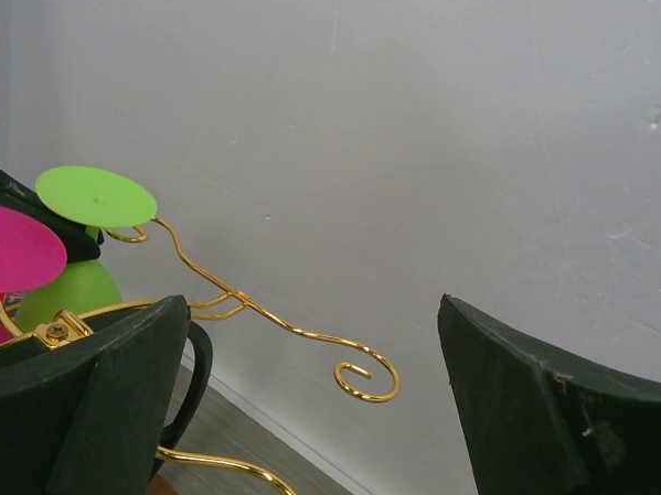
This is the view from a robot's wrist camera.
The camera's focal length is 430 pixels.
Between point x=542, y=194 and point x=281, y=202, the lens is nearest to point x=542, y=194.
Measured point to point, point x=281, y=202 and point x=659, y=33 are 12.9 inches apart.
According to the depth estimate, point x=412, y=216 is 15.7 inches from the camera.
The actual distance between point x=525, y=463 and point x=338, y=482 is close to 19.1 inches.
